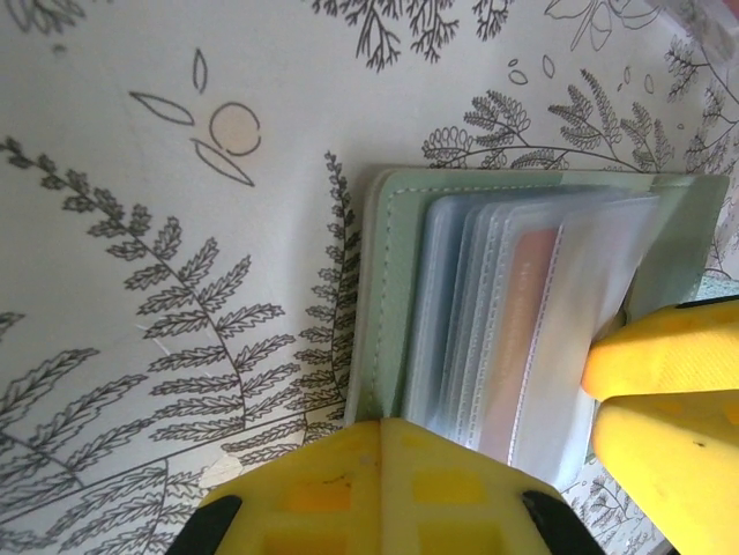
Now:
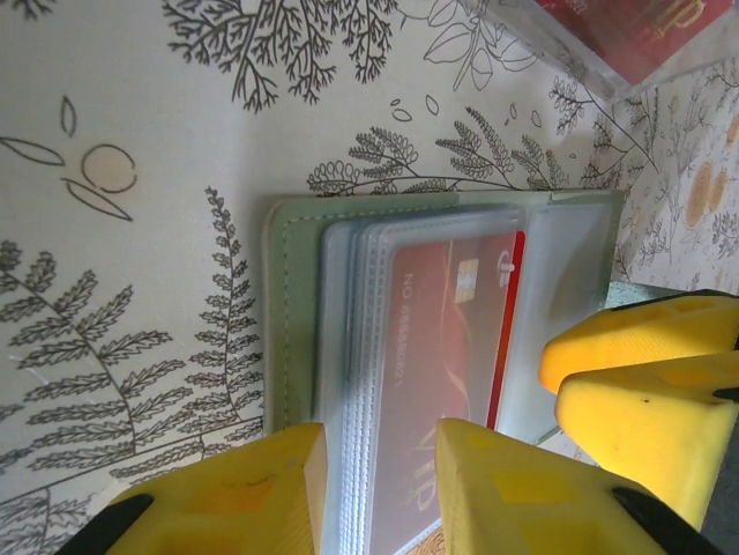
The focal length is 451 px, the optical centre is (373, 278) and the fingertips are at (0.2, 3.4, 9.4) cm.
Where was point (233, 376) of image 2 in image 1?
[339, 353]
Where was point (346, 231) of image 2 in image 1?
[453, 207]
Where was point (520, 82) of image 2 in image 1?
[637, 42]
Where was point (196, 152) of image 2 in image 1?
[319, 113]
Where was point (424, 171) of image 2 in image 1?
[534, 140]
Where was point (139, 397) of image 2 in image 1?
[251, 371]
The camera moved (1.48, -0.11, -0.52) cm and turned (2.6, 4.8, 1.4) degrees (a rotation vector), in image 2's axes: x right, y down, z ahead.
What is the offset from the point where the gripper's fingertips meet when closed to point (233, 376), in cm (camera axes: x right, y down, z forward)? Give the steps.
Match in image 1: (339, 353)
Lens distortion: small
Corrected for the turn = (339, 353) rotated by (-2.6, -4.8, -1.4) degrees = (302, 376)
Disparity in x = 302 - 233 = 69 px
Pixels from centre = 302 - 373 = -71 px
Depth = (focal length * move right - pixels from centre * move ahead) / disparity = (451 * 1.48 - (-71) * (-0.52)) / 69 = (667.48 - 36.92) / 69 = 630.56 / 69 = 9.1 cm
Right of the camera = (x - centre x) * depth / focal length = (233 - 373) * 9.1 / 451 = -2.8 cm
Down from the camera = (y - centre y) * depth / focal length = (376 - 278) * 9.1 / 451 = 2.0 cm
Offset = (right, down, depth) - fingertips = (-2.8, 2.0, 9.1) - (0.2, 3.4, 9.4) = (-3.0, -1.4, -0.3) cm
If I closed now, would that point be between the fingertips? maybe
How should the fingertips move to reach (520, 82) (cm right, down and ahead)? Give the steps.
Match in image 1: (637, 42)
Lens distortion: small
Corrected for the turn = (637, 42) rotated by (-2.6, -4.8, -1.4) degrees = (578, 71)
Disparity in x = 578 - 520 = 58 px
Pixels from centre = 578 - 373 = 205 px
Depth = (focal length * move right - pixels from centre * move ahead) / disparity = (451 * 1.48 - 205 * (-0.52)) / 58 = (667.48 - (-106.6)) / 58 = 774.08 / 58 = 13.3 cm
Right of the camera = (x - centre x) * depth / focal length = (520 - 373) * 13.3 / 451 = 4.3 cm
Down from the camera = (y - centre y) * depth / focal length = (82 - 278) * 13.3 / 451 = -5.8 cm
Offset = (right, down, depth) - fingertips = (4.3, -5.8, 13.3) - (0.2, 3.4, 9.4) = (4.1, -9.2, 3.9) cm
If I closed now, would that point be between the fingertips? no
